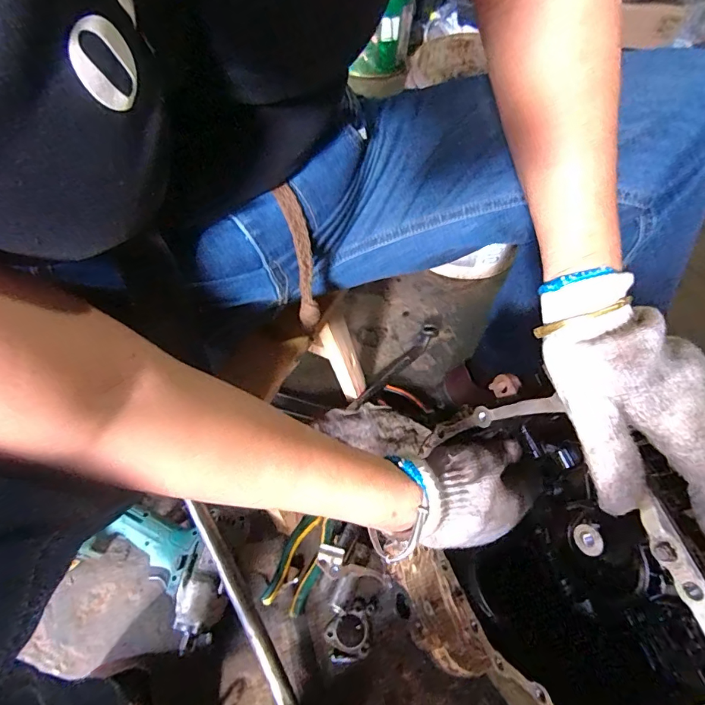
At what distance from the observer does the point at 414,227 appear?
1.272 ft

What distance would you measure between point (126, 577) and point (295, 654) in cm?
22.2

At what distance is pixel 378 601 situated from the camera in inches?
20.06

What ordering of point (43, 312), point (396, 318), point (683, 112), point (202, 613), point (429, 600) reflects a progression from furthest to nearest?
point (396, 318), point (202, 613), point (429, 600), point (683, 112), point (43, 312)

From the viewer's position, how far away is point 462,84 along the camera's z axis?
0.378 m

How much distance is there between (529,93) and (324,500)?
0.276 metres

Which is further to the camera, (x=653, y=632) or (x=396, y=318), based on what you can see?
(x=396, y=318)

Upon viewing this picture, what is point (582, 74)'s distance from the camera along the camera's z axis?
0.242 meters

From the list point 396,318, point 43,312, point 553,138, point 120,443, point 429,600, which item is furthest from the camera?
point 396,318

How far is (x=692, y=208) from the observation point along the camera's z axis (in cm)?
37.6

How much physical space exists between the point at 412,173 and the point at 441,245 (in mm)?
70

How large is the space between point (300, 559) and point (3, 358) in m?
0.457

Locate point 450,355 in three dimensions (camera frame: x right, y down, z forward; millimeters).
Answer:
(173, 5, 762)

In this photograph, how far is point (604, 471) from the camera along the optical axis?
0.239 metres

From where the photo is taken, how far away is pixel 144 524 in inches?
20.08

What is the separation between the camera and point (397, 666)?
0.471 meters

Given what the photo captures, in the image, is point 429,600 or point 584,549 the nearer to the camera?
point 584,549

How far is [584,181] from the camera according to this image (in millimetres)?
253

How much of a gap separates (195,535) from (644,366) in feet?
1.603

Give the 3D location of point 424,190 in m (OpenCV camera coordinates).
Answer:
(0.064, -0.143, 0.381)

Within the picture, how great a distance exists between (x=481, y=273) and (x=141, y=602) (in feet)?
2.557

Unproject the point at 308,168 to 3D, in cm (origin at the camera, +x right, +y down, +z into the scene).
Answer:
(-3.0, -12.7, 30.0)

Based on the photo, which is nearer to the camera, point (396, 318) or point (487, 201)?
point (487, 201)
